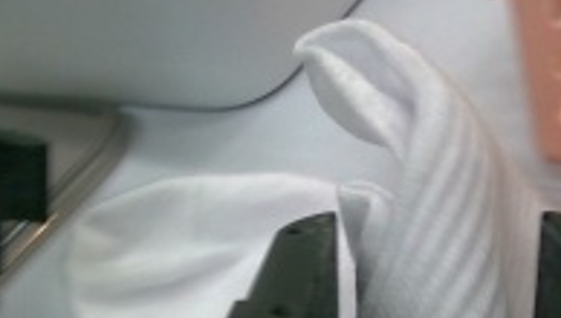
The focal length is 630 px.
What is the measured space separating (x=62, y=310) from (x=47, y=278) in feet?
0.066

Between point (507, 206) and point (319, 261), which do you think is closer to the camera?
point (319, 261)

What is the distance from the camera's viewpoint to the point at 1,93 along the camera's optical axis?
35.5 cm

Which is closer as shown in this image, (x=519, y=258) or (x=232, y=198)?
(x=519, y=258)

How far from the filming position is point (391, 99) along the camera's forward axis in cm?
13.6

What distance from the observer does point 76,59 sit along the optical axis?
29.2 centimetres

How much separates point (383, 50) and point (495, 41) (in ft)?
0.413

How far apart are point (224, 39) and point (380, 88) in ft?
0.381

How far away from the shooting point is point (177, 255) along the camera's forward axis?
0.191 metres

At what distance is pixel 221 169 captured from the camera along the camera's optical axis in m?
0.239

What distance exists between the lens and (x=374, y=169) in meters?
0.208

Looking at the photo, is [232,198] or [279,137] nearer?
[232,198]

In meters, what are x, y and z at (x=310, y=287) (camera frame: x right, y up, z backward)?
(0.004, -0.017, -0.081)

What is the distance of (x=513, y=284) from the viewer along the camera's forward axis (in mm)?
123

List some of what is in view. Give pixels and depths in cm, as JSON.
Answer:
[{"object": "sock", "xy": [435, 316], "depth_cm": 9.5}]

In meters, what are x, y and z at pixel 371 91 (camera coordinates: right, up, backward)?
(0.020, 0.015, -0.140)

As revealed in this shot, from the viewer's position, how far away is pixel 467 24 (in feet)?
0.848

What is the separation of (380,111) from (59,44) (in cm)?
19.4
